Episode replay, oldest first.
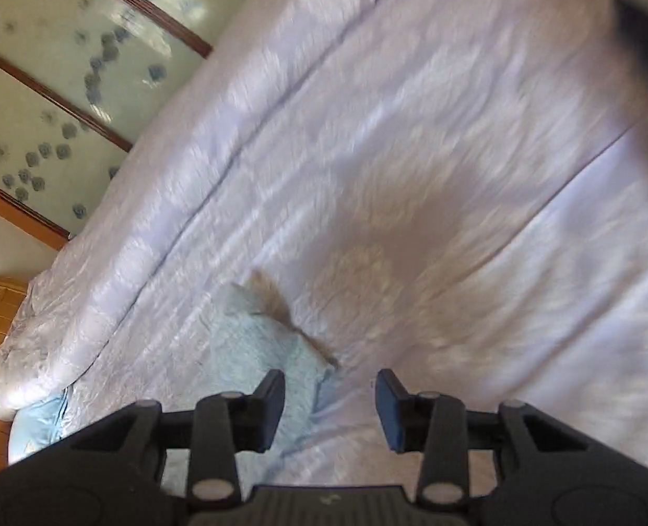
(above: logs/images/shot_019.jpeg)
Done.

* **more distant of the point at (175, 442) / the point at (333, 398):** the point at (333, 398)
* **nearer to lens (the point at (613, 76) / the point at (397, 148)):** the point at (613, 76)
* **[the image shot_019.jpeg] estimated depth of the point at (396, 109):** 366 mm
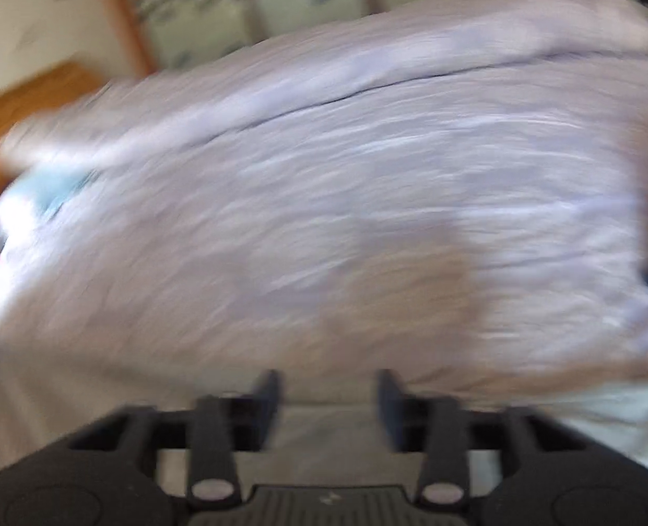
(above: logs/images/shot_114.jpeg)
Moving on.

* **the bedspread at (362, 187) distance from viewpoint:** 433 mm
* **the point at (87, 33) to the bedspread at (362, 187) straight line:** 1995 mm
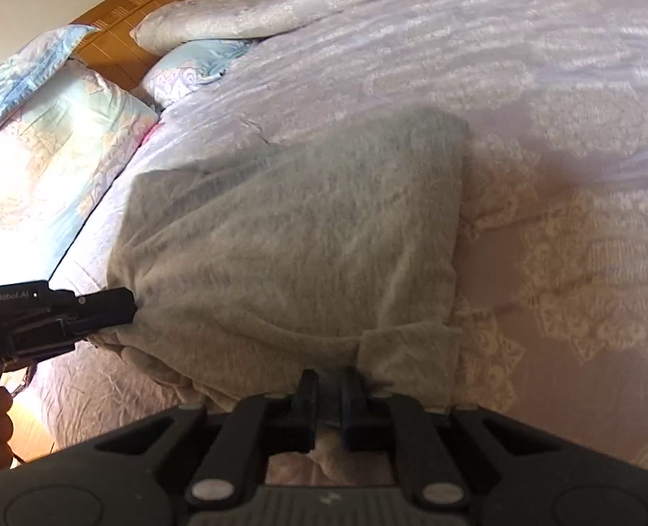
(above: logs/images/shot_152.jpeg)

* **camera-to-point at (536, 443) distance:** 67 mm
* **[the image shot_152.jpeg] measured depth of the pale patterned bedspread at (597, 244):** 158 mm
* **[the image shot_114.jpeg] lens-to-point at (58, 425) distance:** 273 mm
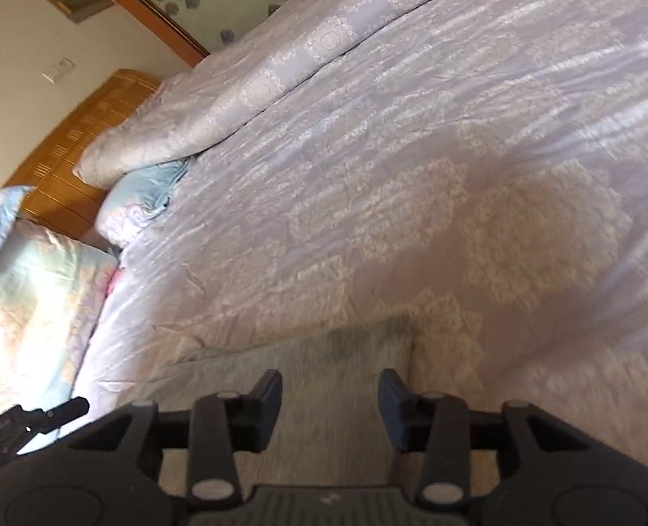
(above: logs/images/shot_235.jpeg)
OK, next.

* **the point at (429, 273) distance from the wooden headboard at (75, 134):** 1521 mm
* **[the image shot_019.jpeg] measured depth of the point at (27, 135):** 1562 mm
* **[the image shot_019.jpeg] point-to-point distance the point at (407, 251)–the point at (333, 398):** 111 mm
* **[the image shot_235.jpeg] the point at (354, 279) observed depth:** 286 mm
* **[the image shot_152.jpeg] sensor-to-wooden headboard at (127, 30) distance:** 1085 mm
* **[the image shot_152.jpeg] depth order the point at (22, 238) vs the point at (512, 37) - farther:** the point at (22, 238)
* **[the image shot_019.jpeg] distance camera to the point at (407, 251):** 266 mm
